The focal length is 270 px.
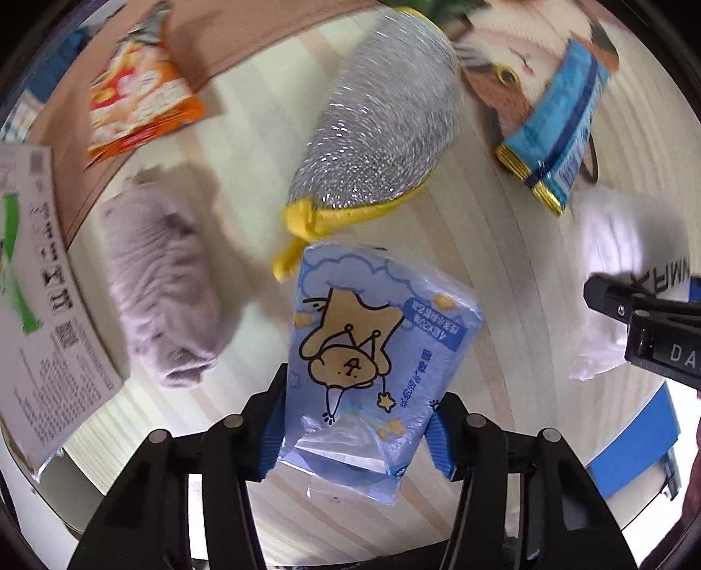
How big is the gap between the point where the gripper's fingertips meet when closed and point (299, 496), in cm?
10.4

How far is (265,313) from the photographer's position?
11.0 centimetres

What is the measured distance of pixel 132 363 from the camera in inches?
4.72

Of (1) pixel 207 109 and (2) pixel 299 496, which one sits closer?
(1) pixel 207 109

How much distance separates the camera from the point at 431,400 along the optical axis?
0.08 meters

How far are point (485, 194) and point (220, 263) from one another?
11.6 cm

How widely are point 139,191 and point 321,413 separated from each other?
0.440 ft

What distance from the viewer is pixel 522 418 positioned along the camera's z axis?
128 mm

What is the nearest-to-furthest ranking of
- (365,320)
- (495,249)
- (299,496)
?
(365,320) → (495,249) → (299,496)

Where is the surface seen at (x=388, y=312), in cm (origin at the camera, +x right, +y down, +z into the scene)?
(1.0, 0.4, 7.6)

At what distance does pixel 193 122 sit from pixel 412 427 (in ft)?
0.52

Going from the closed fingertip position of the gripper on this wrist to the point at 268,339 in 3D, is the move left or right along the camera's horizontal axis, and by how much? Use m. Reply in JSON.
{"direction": "left", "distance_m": 0.036}

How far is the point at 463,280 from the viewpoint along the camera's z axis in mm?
106

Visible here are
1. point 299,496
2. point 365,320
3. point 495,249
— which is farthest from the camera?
point 299,496

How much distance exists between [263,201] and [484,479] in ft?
0.39

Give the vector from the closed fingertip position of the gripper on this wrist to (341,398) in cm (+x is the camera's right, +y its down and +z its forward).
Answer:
(-0.3, -0.1, -4.5)

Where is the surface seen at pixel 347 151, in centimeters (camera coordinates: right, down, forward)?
(-0.2, -5.5, 9.1)

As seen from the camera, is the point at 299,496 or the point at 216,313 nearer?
the point at 216,313

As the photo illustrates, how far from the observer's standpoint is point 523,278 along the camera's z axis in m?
0.10

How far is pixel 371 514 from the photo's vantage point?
150 mm

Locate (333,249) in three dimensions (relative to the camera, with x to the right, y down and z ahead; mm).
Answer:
(-5, -14, 74)

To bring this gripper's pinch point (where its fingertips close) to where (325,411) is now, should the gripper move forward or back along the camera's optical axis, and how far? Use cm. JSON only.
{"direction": "back", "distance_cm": 4.3}

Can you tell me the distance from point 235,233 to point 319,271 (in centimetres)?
5.1

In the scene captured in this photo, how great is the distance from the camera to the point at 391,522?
155 mm

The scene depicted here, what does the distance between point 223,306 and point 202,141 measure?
0.08 metres

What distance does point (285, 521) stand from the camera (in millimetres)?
153
